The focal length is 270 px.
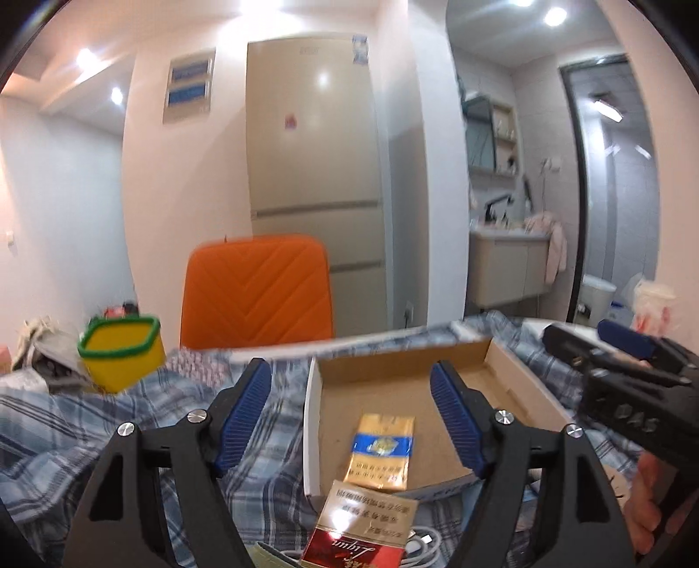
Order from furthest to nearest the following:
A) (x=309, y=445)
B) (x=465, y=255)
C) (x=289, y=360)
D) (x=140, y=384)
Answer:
1. (x=465, y=255)
2. (x=289, y=360)
3. (x=140, y=384)
4. (x=309, y=445)

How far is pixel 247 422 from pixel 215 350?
0.51 metres

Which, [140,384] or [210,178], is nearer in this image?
[140,384]

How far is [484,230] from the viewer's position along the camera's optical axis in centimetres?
133.9

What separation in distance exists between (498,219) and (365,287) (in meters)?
1.29

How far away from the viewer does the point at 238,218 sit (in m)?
1.37

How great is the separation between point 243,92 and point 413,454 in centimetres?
174.1

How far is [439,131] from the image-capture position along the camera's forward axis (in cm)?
105.9

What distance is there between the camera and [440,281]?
4.175ft

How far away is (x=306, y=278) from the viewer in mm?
480

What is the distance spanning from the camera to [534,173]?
1583 mm

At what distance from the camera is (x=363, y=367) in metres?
0.32

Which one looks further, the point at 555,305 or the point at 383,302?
the point at 555,305

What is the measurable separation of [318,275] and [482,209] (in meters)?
1.66

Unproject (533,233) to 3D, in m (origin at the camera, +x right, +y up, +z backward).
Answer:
(1.154, 0.366, -1.357)

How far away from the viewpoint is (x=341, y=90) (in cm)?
85.7

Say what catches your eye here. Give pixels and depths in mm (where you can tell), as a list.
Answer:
- cardboard box [511, 380]: 270 mm
- orange chair [258, 293]: 503 mm
- gold-and-blue cigarette pack [382, 452]: 200 mm
- red-and-gold cigarette pack [361, 529]

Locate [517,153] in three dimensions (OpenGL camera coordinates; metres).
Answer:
(1.332, 1.091, -1.594)
